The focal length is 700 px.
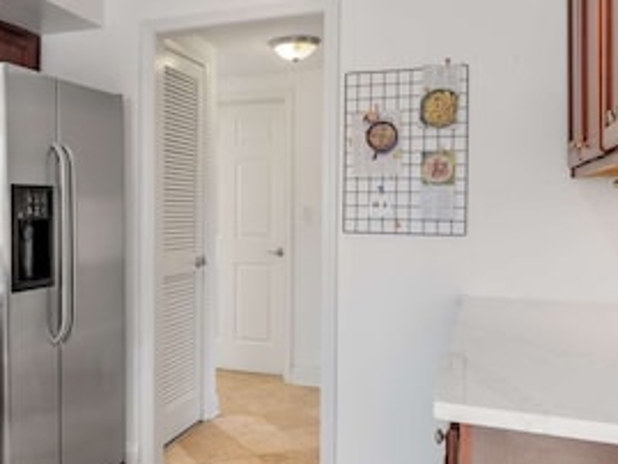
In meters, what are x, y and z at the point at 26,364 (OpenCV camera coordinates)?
(-1.05, 0.49, 2.44)

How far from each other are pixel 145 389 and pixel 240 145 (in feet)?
8.18

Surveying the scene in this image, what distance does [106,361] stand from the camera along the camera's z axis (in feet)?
9.77

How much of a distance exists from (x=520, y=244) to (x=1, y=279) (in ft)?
6.33

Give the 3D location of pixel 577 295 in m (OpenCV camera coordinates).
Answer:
(0.93, 0.23, 2.81)

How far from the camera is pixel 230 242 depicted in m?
5.31

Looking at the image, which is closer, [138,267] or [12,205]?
[12,205]

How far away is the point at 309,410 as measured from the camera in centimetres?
445

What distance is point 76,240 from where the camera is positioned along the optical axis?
107 inches

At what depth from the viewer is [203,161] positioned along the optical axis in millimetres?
3987

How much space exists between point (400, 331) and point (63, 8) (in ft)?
6.53

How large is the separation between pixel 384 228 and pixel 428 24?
2.71ft

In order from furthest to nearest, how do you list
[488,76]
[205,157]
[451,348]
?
1. [205,157]
2. [488,76]
3. [451,348]

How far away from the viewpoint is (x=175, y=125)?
3574 millimetres

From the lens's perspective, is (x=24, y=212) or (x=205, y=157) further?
(x=205, y=157)

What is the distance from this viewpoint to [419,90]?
291cm

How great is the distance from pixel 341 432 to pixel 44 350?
128 centimetres

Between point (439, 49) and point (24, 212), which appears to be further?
point (439, 49)

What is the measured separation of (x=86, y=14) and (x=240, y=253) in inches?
101

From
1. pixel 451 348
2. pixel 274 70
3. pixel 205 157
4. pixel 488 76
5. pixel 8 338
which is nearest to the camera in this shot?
pixel 451 348

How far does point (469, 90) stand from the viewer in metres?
2.88

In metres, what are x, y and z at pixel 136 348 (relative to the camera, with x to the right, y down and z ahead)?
(-0.83, 0.55, 3.24)

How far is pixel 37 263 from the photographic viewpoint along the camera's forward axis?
2.54 m
